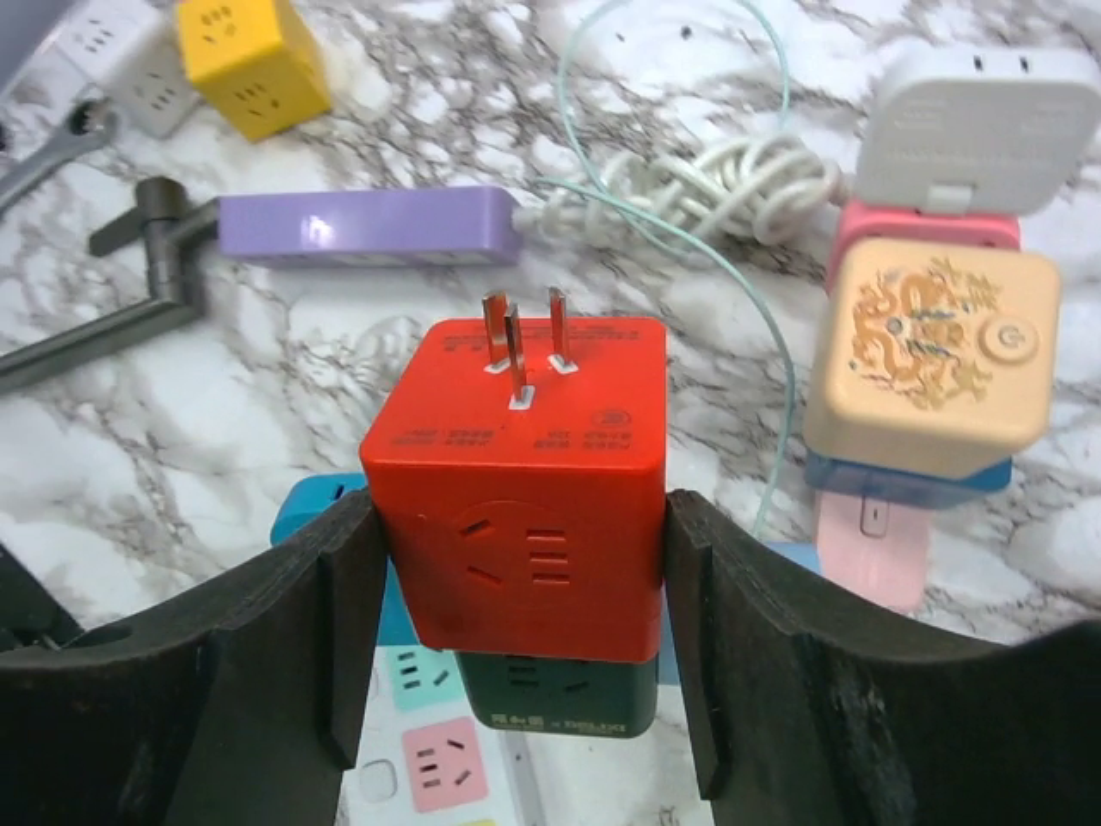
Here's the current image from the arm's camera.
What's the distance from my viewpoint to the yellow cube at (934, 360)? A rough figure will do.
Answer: Approximately 7 inches
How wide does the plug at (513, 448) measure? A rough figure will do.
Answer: Approximately 2 inches
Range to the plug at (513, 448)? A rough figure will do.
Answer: Approximately 5 inches
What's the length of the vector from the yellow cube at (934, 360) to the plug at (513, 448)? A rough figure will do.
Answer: Approximately 5 inches
